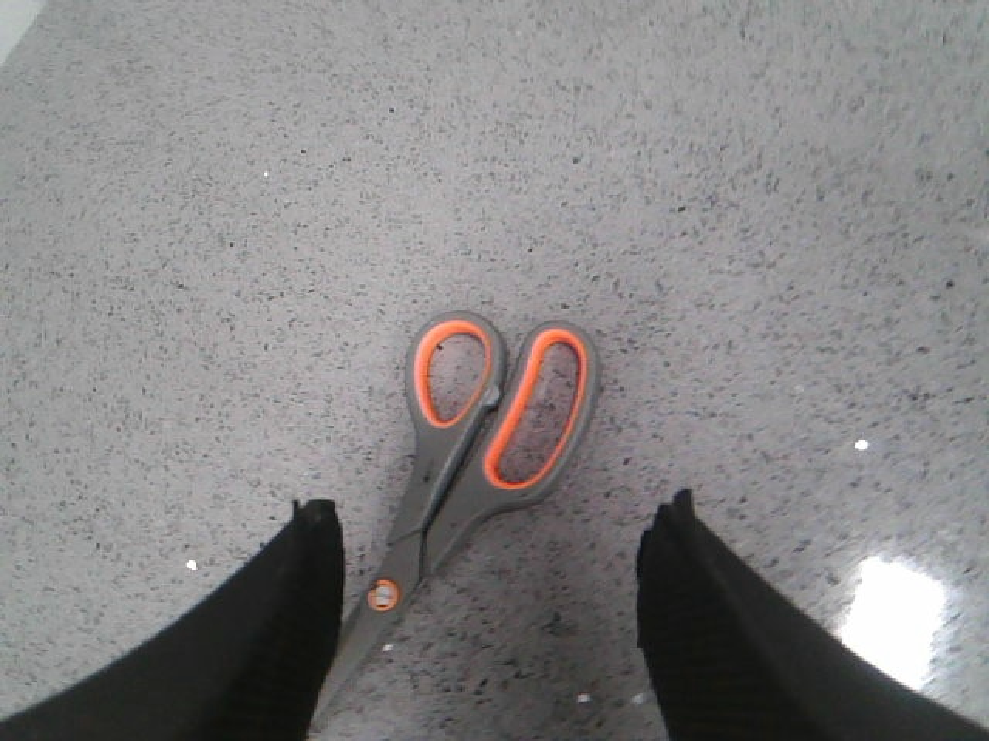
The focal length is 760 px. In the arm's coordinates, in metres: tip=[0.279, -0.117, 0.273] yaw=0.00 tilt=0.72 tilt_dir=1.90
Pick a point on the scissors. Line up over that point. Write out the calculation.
Scissors: pixel (455, 490)
Spot straight below the gripper: (605, 577)
Offset right in the image ≈ -0.053 m
Offset up in the image ≈ 0.029 m
Image right, in the arm's axes = (cos(yaw), sin(yaw)) = (cos(0.00), sin(0.00)) = (1.000, 0.000)
Image up, in the arm's axes = (-sin(yaw), cos(yaw)) = (0.000, 1.000)
Move = offset right × image right + offset up × image up = -0.053 × (1.000, 0.000) + 0.029 × (0.000, 1.000) = (-0.053, 0.029) m
Goal = tip + move = (0.279, -0.117) + (-0.053, 0.029) = (0.226, -0.088) m
Distance to move = √((-0.053)² + 0.029²) = 0.060 m
Already lined up (within 0.02 m)? 0.060 ≥ 0.02, so no
